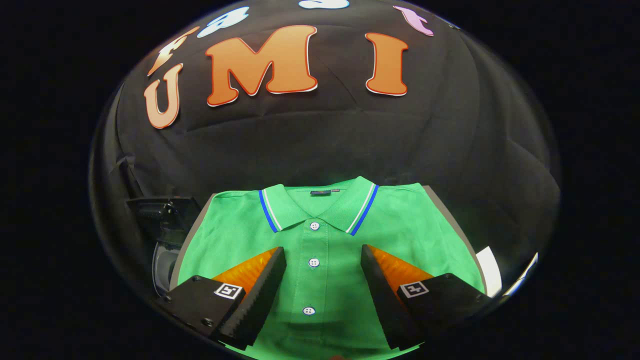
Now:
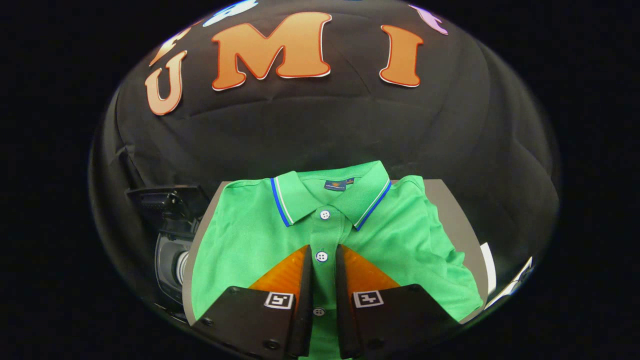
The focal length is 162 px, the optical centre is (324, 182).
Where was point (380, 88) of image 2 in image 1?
[367, 99]
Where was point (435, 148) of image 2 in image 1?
[428, 156]
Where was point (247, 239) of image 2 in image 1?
[228, 242]
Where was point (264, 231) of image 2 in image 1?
[243, 235]
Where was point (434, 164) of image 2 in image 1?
[429, 172]
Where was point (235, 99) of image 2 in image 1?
[229, 115]
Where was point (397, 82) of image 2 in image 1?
[384, 92]
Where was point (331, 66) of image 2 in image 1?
[318, 80]
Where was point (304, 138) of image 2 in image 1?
[295, 152]
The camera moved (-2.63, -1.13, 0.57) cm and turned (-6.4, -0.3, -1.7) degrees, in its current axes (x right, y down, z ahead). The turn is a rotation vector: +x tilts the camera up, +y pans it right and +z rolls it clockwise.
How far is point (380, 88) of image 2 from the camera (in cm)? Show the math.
Same point in image 1: (367, 99)
Lens distortion: too large to triangulate
Depth ~ 41.2 cm
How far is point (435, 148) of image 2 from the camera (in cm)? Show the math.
Same point in image 1: (428, 156)
Lens distortion: too large to triangulate
Depth ~ 59.0 cm
